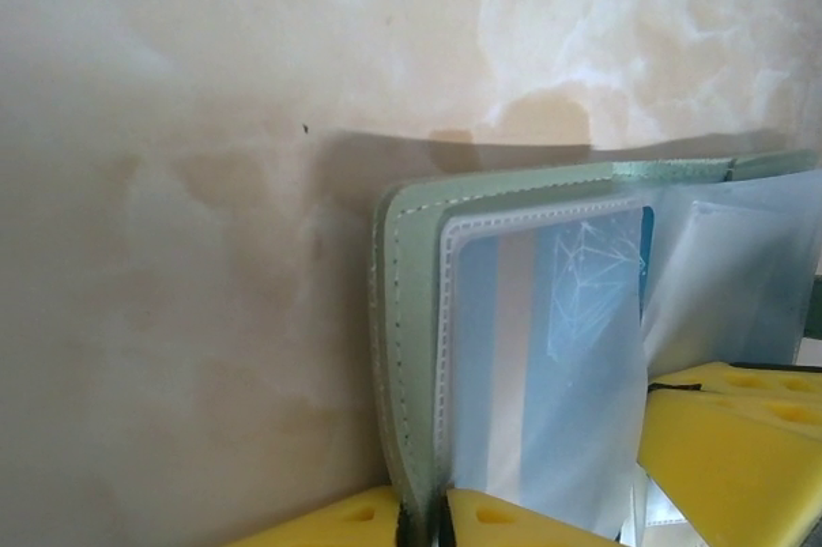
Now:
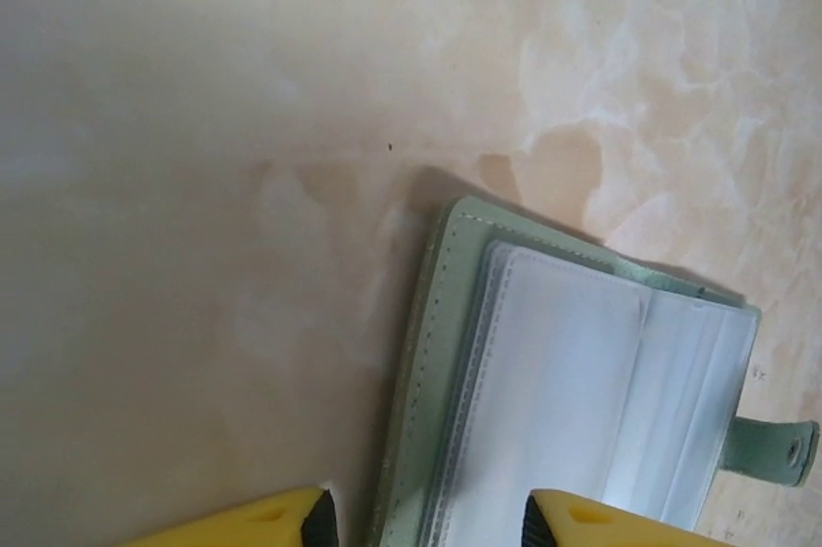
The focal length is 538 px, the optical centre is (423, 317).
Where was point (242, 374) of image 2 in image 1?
[125, 423]
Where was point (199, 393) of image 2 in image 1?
[65, 452]
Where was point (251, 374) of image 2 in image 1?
[136, 422]
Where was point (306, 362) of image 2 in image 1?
[213, 400]
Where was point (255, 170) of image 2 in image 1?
[113, 168]
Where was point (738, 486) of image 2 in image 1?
hidden
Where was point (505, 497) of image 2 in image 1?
hidden
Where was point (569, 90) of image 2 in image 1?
[546, 45]
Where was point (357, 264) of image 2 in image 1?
[271, 277]
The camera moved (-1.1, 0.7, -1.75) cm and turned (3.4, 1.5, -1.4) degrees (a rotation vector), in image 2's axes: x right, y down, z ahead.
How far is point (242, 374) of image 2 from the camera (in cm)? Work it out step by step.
Match in image 1: (125, 423)
Lens distortion: small
Corrected for the turn = (125, 423) rotated by (-3.4, -1.5, 1.4) degrees = (99, 451)
Shift in x = 99 − 242 = -143 px
Pixels from centre = 99 − 423 = -324 px
Depth = (focal length × move right − pixels from centre × move ahead) ÷ shift = (538 × (-1.1) − (-324) × (-1.75)) ÷ (-143) = (-591.8 − 567) ÷ (-143) = -1158.8 ÷ (-143) = 8.1 cm
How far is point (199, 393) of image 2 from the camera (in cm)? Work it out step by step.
Match in image 1: (65, 452)
Lens distortion: small
Corrected for the turn = (65, 452) rotated by (-3.4, -1.5, 1.4) degrees = (34, 480)
Shift in x = 34 − 199 = -165 px
Pixels from centre = 34 − 423 = -389 px
Depth = (focal length × move right − pixels from centre × move ahead) ÷ shift = (538 × (-1.1) − (-389) × (-1.75)) ÷ (-165) = (-591.8 − 680.75) ÷ (-165) = -1272.55 ÷ (-165) = 7.7 cm
